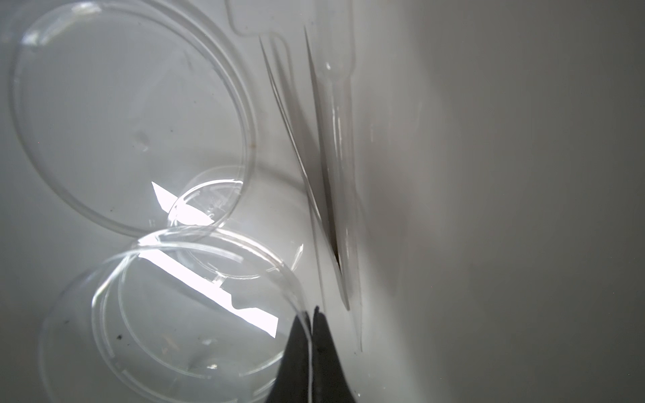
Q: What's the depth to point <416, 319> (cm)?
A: ~15.3 cm
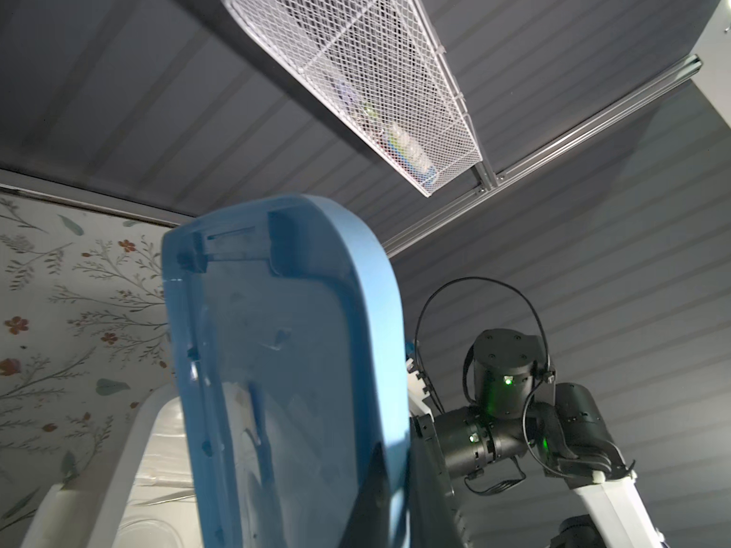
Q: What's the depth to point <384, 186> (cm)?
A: ~71.9 cm
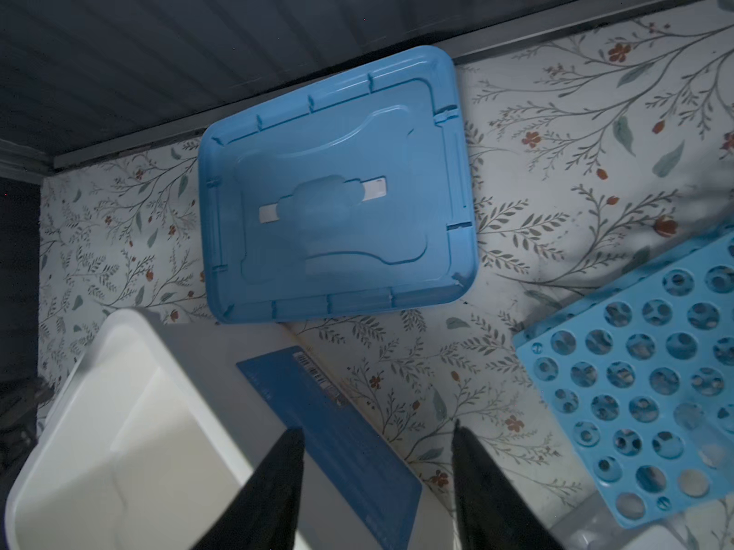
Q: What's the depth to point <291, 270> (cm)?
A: ~37.0 cm
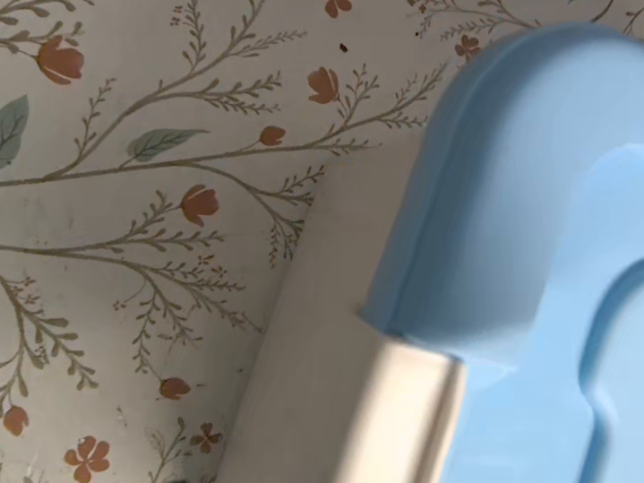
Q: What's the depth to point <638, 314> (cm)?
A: ~12.6 cm
